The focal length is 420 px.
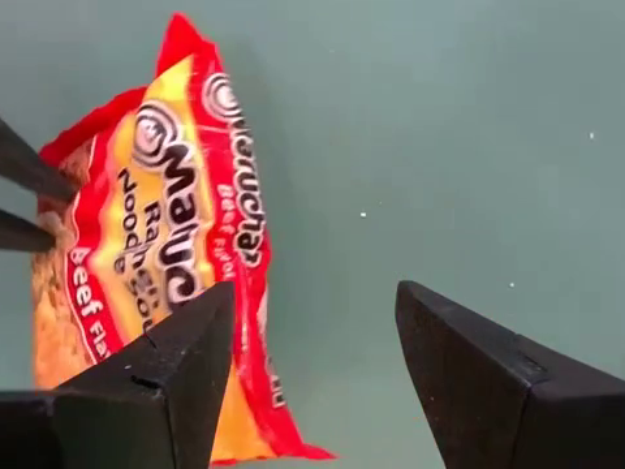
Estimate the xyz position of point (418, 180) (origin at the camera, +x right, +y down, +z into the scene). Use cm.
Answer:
(3.6, -1.9, 14.9)

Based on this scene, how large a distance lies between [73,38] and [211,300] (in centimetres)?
16.2

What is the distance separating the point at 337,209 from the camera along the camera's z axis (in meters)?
0.157

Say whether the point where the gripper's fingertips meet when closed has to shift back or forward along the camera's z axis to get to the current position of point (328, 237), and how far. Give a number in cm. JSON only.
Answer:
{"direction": "forward", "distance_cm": 4.9}

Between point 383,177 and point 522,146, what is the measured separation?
4.5 cm

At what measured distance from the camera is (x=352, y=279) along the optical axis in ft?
0.516

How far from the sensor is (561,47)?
0.445 feet

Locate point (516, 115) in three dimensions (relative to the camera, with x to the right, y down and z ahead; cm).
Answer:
(6.5, -3.8, 14.0)

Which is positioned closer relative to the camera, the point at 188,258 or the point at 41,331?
the point at 188,258

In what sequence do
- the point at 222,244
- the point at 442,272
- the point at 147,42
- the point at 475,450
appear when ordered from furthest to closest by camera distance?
1. the point at 147,42
2. the point at 442,272
3. the point at 222,244
4. the point at 475,450

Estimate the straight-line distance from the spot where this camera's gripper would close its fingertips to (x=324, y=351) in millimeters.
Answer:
58

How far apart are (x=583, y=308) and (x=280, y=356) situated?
10.5 cm

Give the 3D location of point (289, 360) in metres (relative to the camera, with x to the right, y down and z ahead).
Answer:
(-0.009, 0.049, 0.166)

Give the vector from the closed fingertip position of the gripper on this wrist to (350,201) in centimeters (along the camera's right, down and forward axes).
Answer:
(1.0, -3.1, 4.6)

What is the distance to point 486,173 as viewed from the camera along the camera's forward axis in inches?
5.64

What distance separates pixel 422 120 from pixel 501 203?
38 mm

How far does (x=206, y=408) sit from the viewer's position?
0.081m

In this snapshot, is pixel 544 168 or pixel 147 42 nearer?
pixel 544 168

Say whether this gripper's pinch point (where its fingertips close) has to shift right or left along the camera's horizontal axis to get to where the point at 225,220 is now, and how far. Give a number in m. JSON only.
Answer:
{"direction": "left", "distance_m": 0.030}

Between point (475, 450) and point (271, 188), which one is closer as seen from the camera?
point (475, 450)

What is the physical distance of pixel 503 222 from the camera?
0.143 meters

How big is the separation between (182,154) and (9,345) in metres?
0.157

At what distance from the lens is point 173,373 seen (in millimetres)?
63

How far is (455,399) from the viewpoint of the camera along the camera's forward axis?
8.0 cm

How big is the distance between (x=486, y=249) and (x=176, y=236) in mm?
101

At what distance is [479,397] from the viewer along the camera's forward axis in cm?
7.2

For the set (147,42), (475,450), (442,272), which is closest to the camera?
(475,450)
